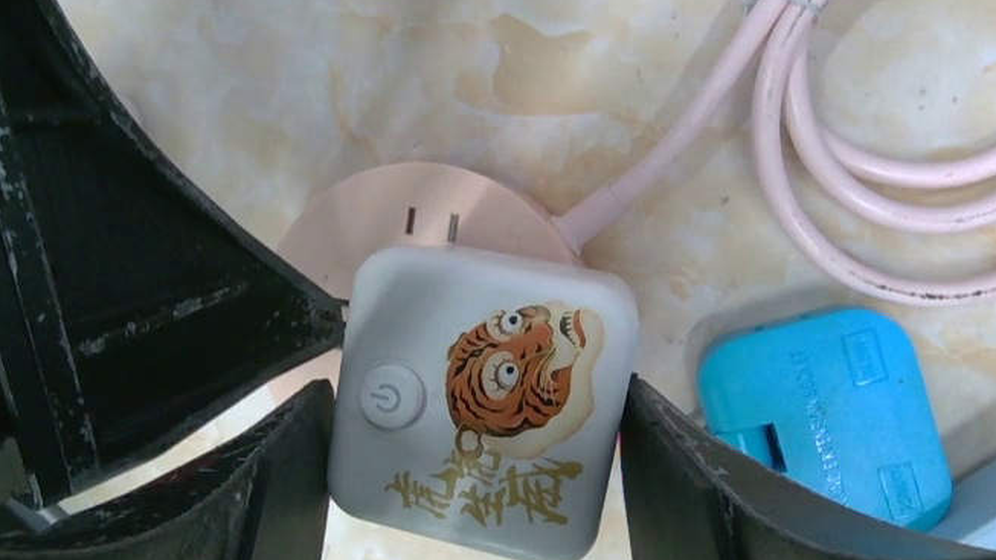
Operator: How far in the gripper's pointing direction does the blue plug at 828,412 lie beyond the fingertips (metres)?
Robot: 0.011 m
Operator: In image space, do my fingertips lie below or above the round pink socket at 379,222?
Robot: Below
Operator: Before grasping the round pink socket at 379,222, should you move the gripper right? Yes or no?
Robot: No
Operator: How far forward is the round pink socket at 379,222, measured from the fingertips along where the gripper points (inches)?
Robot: 2.3 in
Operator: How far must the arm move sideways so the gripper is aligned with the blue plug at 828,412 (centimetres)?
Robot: 9.3 cm right
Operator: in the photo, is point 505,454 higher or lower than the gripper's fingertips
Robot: Lower
